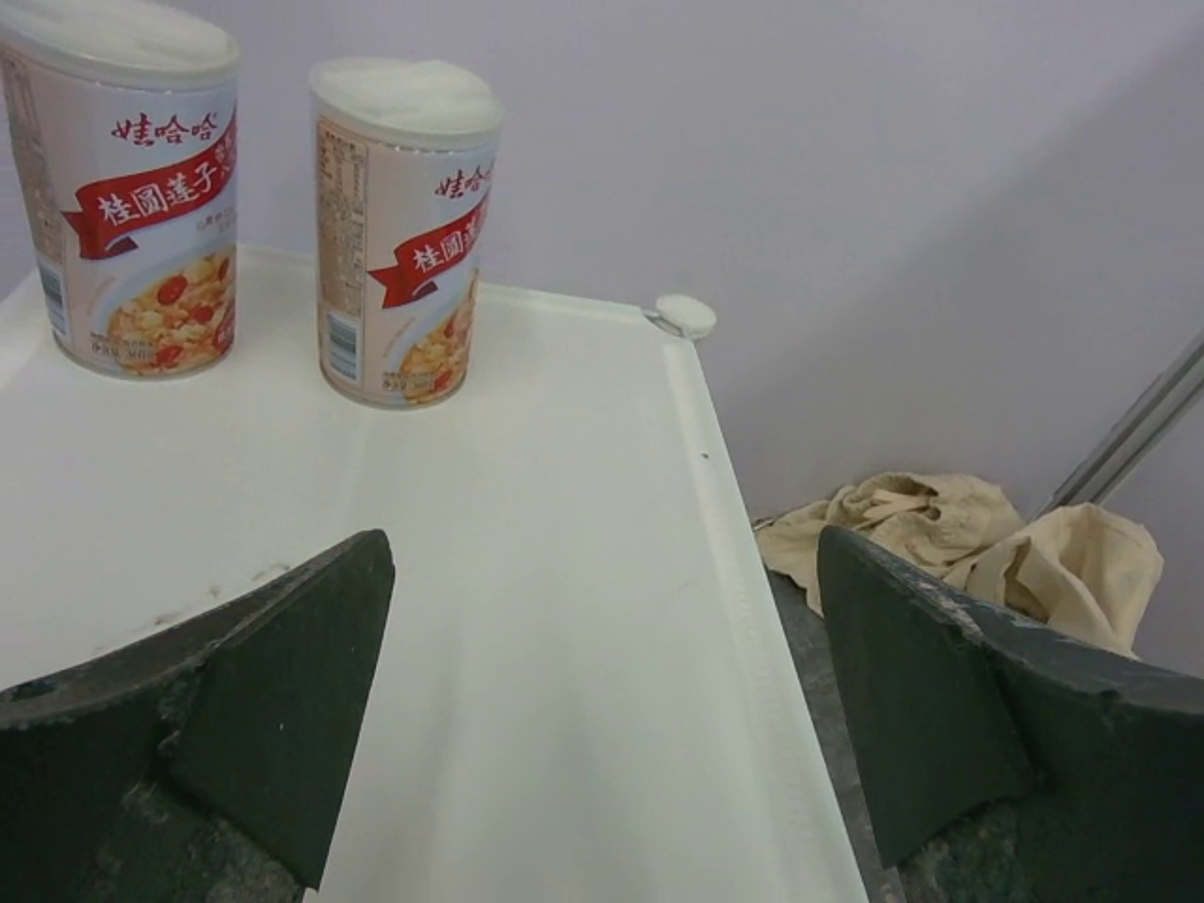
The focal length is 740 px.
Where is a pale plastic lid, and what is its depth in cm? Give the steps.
Pixel: (427, 104)
Edge pixels: (317, 100), (501, 108)
Apparent size = √((501 - 317)² + (108 - 100)²) = 184 px
Physical size ≈ 6.2 cm
Distance from the camera = focal length · physical size / apparent size = 740 · 6.2 / 184 = 24.9 cm
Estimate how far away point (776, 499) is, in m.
0.75
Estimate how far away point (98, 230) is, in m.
0.24
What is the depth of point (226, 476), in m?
0.26
